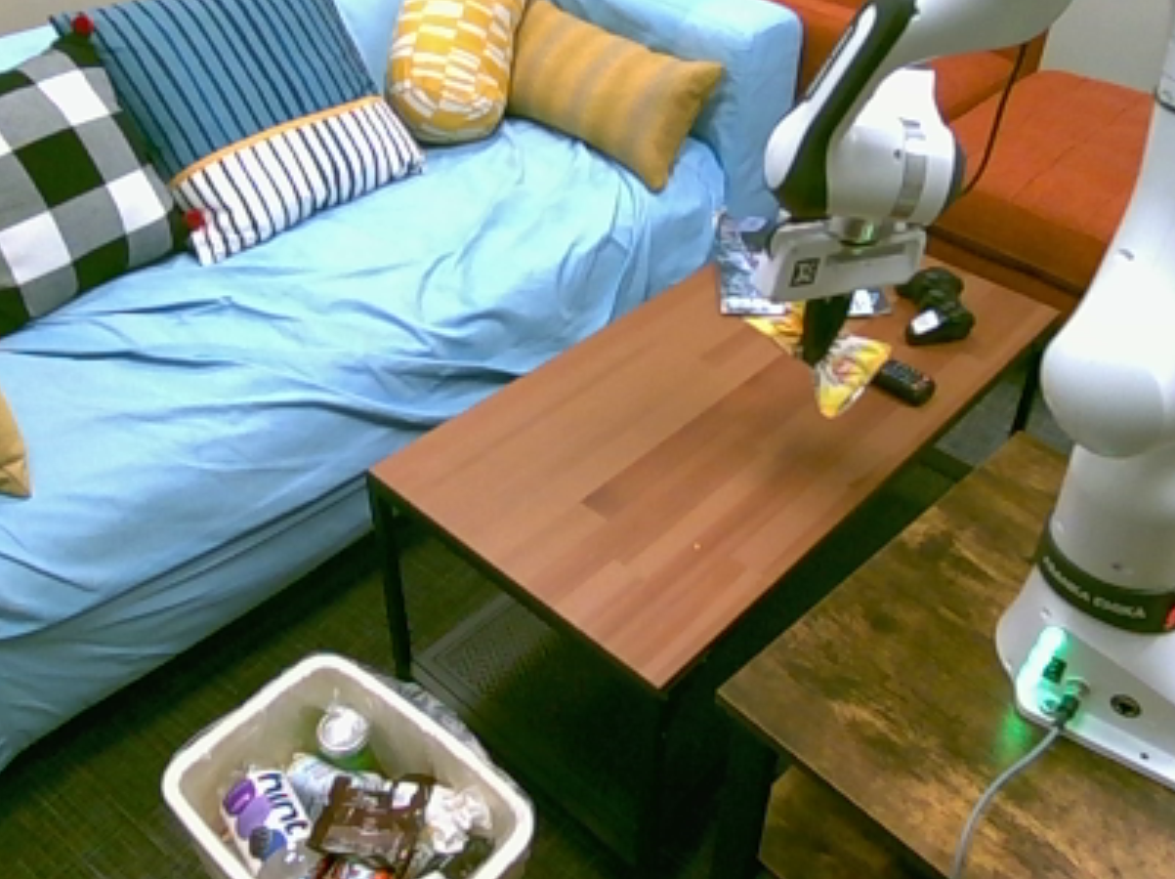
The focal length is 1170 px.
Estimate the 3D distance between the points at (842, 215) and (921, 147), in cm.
9.0
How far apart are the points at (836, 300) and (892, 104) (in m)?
0.244
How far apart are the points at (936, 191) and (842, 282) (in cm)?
19.9
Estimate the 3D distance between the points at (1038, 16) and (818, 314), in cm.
43.9
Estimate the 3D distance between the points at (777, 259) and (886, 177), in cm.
16.5
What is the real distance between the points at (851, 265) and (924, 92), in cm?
20.6
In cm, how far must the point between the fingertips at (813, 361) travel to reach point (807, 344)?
2.6
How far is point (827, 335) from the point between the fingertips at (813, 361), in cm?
4.2
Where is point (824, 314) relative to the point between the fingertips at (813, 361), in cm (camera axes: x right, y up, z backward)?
0.4, 5.1, 4.8
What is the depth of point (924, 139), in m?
1.034
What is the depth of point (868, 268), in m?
1.226
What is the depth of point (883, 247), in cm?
122.4
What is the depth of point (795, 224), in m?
1.159
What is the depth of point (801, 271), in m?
1.178
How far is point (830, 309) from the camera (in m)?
1.242
